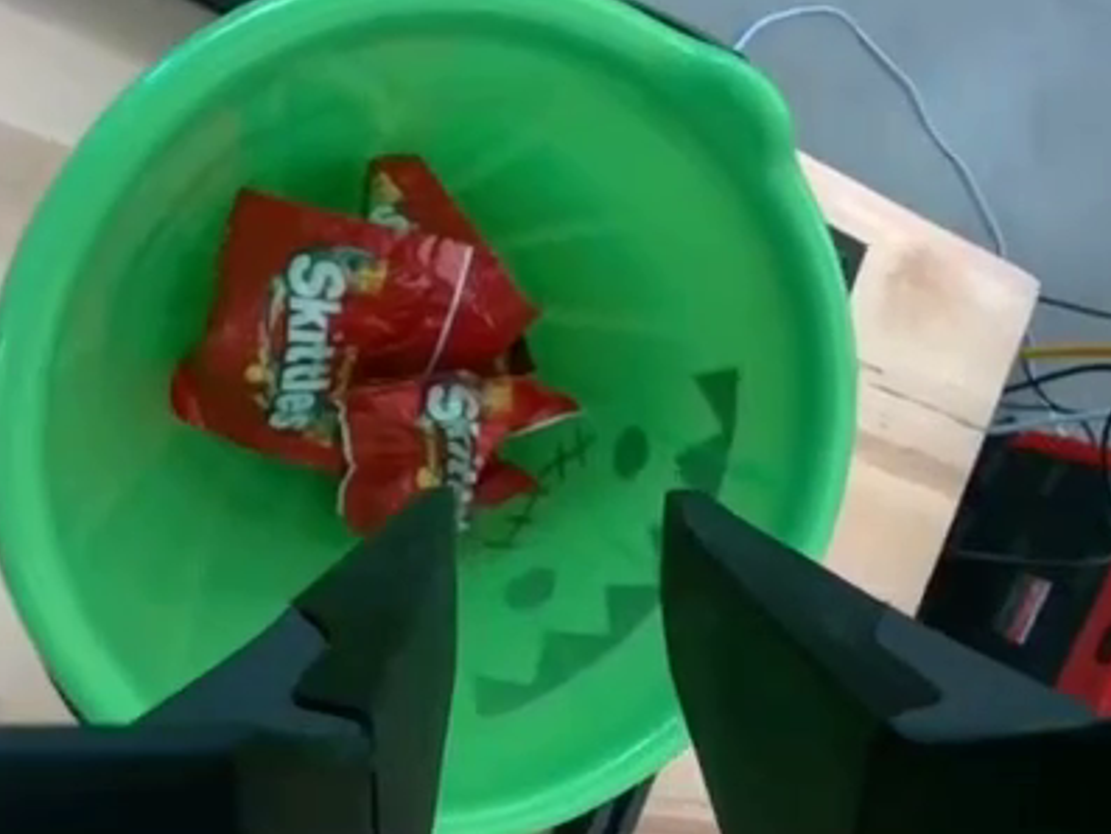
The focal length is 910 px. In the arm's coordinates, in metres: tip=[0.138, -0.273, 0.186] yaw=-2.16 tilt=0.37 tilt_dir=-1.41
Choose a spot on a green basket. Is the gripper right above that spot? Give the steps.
Green basket: at (600, 130)
Going straight down, the gripper lands at: (389, 400)
Error right in the picture ≈ 0.039 m
Error up in the picture ≈ 0.064 m
Picture right, in the arm's axes = (cos(yaw), sin(yaw)) = (cos(-2.16), sin(-2.16)) = (-0.556, -0.831)
Picture up, in the arm's axes = (-sin(yaw), cos(yaw)) = (0.831, -0.556)
Move = error right × picture right + error up × picture up = 0.039 × (-0.556, -0.831) + 0.064 × (0.831, -0.556) = (0.031, -0.068) m
New position = tip + move = (0.138, -0.273) + (0.031, -0.068) = (0.169, -0.341) m
Distance to move = √(0.031² + (-0.068)²) = 0.075 m
Lined up (within 0.02 m)? 0.075 ≥ 0.02, so no
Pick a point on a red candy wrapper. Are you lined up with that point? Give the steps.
Red candy wrapper: at (351, 298)
Going straight down, the gripper lands at: (389, 400)
Error right in the picture ≈ -0.010 m
Error up in the picture ≈ 0.027 m
Picture right, in the arm's axes = (cos(yaw), sin(yaw)) = (cos(-2.16), sin(-2.16)) = (-0.556, -0.831)
Picture up, in the arm's axes = (-sin(yaw), cos(yaw)) = (0.831, -0.556)
Move = error right × picture right + error up × picture up = -0.010 × (-0.556, -0.831) + 0.027 × (0.831, -0.556) = (0.028, -0.007) m
New position = tip + move = (0.138, -0.273) + (0.028, -0.007) = (0.166, -0.280) m
Distance to move = √(0.028² + (-0.007)²) = 0.029 m
Lined up (within 0.02 m)? 0.029 ≥ 0.02, so no
